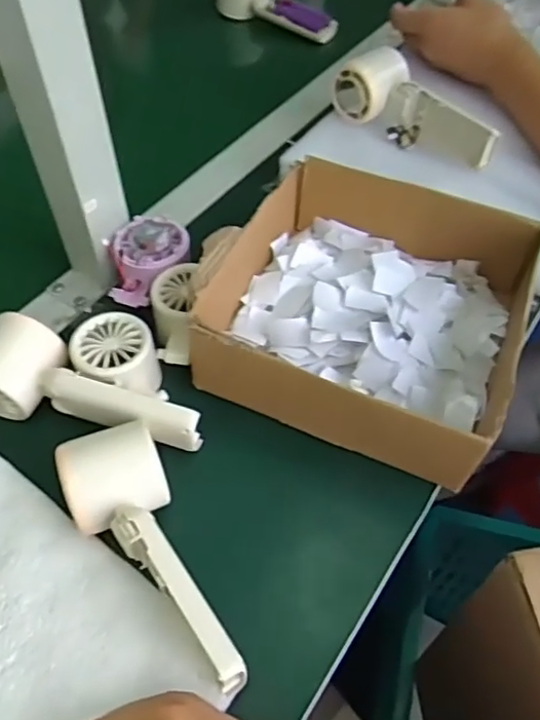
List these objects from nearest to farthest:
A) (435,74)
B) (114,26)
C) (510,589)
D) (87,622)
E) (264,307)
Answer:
(87,622), (510,589), (264,307), (435,74), (114,26)

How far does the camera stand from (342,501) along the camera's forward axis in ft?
1.366

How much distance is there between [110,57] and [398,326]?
790mm

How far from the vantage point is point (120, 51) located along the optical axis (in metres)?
0.976

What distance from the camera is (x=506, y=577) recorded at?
38.6cm

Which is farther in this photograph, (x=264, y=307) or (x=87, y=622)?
(x=264, y=307)

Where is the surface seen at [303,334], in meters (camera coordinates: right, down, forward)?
(0.024, -0.018, 0.433)

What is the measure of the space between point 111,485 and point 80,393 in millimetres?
73

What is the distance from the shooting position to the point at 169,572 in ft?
1.020

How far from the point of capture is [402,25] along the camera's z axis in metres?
0.629

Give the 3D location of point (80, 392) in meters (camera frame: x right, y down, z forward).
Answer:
(-0.123, 0.021, 0.394)

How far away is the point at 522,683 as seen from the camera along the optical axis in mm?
366

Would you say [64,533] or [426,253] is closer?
[64,533]

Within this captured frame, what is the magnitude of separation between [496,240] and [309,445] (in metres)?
0.210

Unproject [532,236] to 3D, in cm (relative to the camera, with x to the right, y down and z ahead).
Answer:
(19.1, -9.0, 44.5)

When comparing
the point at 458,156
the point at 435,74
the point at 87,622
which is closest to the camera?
the point at 87,622

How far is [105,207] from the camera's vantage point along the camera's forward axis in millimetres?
452

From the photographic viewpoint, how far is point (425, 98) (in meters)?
0.535

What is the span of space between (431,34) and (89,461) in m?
0.534

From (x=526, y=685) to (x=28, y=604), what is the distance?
11.62 inches

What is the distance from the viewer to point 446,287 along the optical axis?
45.8cm

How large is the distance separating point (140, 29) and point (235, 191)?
576 mm

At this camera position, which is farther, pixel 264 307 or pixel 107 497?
pixel 264 307
